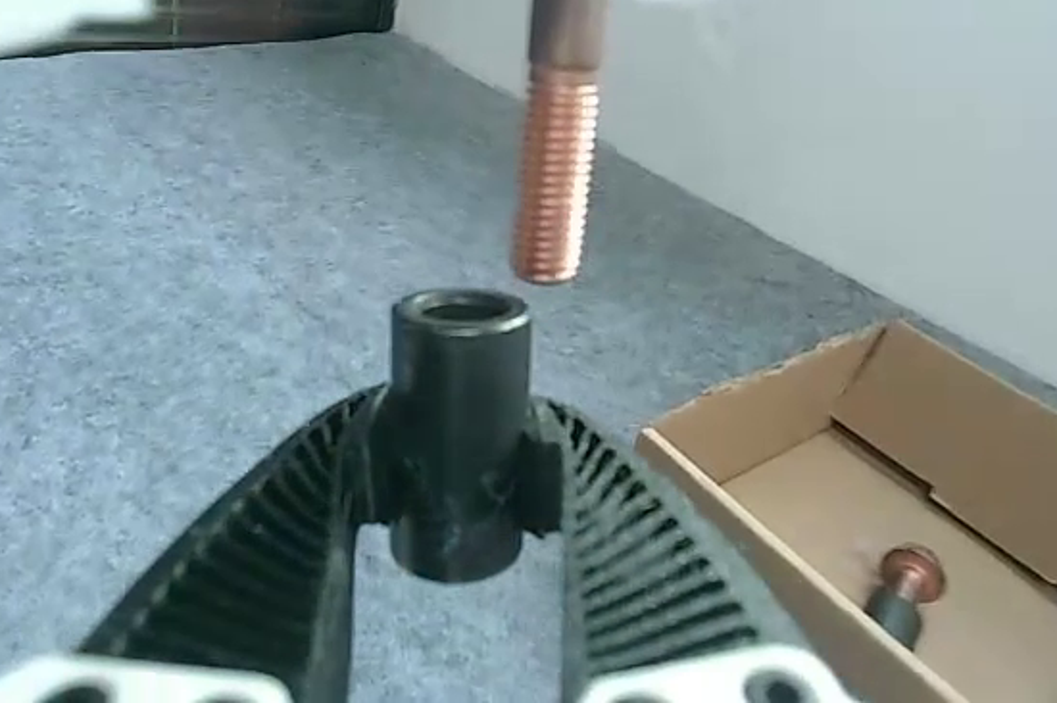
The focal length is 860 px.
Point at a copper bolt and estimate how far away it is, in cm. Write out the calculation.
Location: (909, 569)
Opposite edges: (912, 544), (912, 602)
Size in the image = 602 - 544 = 58 px
Physical size ≈ 1.9 cm
Depth = focal length * physical size / size in the image = 860 * 1.9 / 58 = 28.2 cm
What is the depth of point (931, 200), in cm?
47.1
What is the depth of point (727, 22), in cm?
54.1
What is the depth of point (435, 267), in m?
0.440
